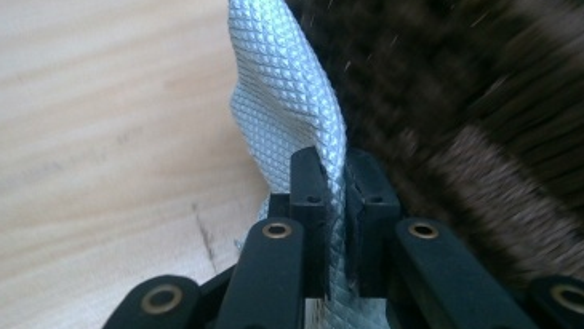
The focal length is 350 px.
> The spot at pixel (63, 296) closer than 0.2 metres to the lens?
Yes.
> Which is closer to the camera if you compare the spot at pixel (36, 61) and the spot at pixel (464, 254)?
The spot at pixel (464, 254).
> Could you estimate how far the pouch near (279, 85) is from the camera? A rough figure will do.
0.10 metres.
